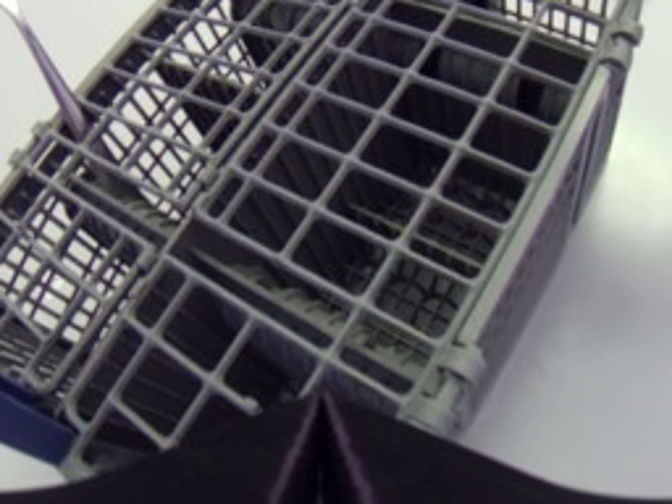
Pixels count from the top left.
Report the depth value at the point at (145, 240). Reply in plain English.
The depth is 15.8 centimetres.
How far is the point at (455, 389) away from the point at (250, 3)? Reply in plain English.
They're about 14.8 centimetres apart.
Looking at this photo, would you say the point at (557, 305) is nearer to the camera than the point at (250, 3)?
no
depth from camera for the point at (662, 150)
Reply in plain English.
The point at (662, 150) sits about 24.9 centimetres away.
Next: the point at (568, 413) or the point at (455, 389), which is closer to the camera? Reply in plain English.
The point at (455, 389) is closest.
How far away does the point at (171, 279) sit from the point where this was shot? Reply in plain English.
Around 14.4 centimetres.
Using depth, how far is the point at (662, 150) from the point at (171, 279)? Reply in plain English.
About 22.9 centimetres.
